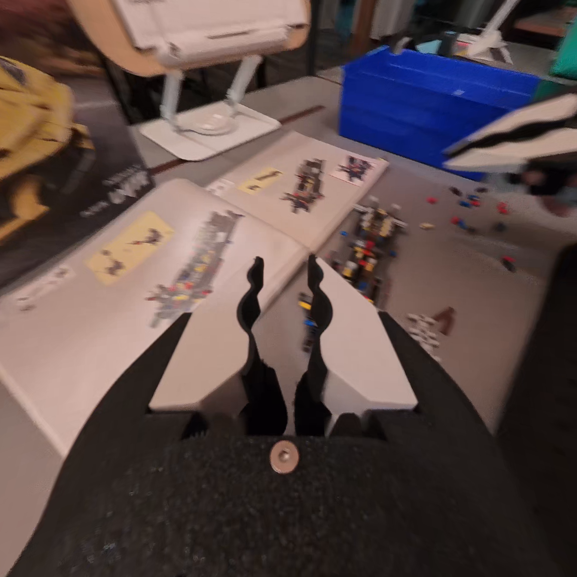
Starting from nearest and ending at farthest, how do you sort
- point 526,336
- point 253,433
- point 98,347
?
point 253,433
point 98,347
point 526,336

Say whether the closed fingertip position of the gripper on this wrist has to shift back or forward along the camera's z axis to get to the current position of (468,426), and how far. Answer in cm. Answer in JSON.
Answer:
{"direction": "back", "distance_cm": 9.4}

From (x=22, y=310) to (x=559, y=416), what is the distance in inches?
18.32

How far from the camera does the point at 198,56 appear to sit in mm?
303

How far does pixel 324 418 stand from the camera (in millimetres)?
191

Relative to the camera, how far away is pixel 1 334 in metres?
0.216

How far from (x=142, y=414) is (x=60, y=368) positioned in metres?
0.212

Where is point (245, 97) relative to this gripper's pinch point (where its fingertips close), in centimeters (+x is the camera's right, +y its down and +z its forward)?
(-10.1, -43.3, 41.6)

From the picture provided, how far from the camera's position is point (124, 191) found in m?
0.308

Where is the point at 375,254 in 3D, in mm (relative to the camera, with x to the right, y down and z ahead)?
(102, -40, 286)

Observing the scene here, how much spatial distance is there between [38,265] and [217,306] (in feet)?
0.965

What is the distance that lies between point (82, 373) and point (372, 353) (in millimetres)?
239

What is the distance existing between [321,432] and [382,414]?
14.6cm

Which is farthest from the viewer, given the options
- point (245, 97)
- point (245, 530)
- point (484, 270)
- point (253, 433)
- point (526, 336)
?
point (245, 97)

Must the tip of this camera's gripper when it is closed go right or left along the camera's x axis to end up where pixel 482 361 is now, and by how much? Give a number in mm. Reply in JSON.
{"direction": "right", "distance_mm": 180}

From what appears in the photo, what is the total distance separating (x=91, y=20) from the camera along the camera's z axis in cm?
24.4

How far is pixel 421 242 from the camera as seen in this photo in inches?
12.37

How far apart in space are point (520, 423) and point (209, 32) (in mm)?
524

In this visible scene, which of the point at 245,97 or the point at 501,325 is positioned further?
the point at 245,97

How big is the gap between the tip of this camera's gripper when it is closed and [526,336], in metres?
0.263

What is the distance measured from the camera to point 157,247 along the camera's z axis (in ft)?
0.890

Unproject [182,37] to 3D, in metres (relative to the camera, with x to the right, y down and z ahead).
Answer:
(-0.128, -0.303, 0.293)

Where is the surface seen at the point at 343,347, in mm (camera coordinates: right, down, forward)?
(18, 20, 80)

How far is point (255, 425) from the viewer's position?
18.6 centimetres

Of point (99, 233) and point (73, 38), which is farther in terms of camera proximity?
point (99, 233)

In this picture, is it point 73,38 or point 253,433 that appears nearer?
point 253,433

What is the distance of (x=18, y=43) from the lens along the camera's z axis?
192mm
